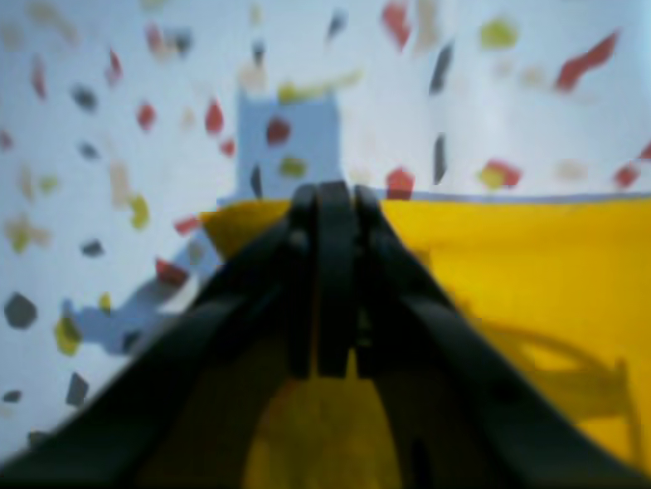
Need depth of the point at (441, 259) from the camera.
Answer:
6 inches.
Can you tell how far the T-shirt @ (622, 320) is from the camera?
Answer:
5 inches.
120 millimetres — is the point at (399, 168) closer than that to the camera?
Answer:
No.
